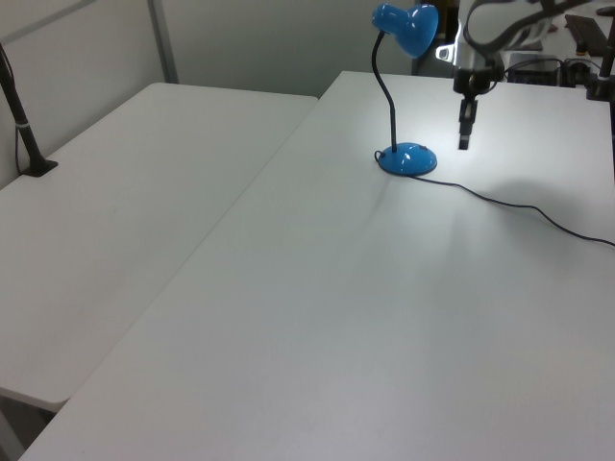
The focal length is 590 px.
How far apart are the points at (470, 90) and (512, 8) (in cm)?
22.6
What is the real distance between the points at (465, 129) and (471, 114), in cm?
3.4
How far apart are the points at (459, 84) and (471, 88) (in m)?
0.03
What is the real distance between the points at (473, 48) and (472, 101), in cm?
10.7
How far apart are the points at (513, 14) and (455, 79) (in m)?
0.23
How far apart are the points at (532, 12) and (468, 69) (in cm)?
22.2
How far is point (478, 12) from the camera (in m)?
1.02
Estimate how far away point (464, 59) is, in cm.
116.8
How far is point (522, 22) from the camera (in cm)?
98.7
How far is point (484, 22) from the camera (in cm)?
101.8
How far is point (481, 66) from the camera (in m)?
1.17
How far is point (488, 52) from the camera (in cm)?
105.7
